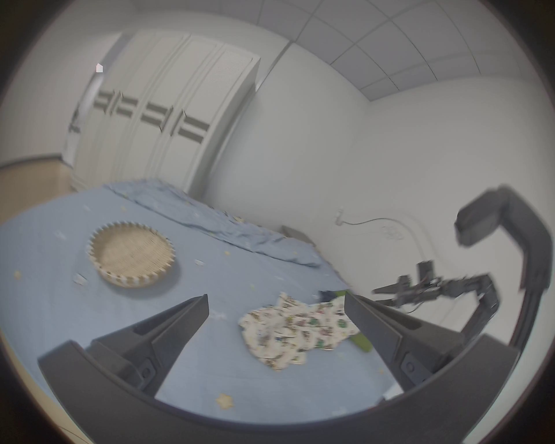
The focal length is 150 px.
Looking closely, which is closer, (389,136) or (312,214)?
(389,136)

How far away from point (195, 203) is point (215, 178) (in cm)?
78.7

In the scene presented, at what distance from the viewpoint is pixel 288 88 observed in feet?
5.036

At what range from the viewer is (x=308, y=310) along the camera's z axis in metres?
0.581

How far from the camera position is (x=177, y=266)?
0.476 m

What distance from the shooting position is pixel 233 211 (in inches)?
73.72

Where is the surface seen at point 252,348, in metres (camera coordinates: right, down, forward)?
(-0.065, 0.332, 0.320)

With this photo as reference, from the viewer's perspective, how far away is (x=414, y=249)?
799 mm

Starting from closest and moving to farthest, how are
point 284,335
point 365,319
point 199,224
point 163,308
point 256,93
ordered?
point 365,319 < point 163,308 < point 284,335 < point 199,224 < point 256,93

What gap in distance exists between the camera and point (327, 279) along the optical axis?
1054 mm

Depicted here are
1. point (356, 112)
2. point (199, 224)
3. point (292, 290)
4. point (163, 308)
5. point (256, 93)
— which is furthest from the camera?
point (356, 112)

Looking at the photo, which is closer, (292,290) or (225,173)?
(292,290)

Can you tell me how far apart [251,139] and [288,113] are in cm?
59.5

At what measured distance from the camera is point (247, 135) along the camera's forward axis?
5.360ft

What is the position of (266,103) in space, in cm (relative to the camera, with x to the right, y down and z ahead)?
(-12.9, -146.3, 155.1)

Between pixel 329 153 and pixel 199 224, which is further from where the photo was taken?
pixel 329 153

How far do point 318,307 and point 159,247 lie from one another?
2.322ft

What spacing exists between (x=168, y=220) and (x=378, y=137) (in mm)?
2185

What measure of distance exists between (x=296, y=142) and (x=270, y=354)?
204.2cm

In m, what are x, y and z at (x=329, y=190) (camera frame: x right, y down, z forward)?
(0.738, -0.446, 2.053)

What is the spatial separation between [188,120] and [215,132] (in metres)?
0.274

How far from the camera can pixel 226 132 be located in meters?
1.541

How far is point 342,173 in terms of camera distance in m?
1.896
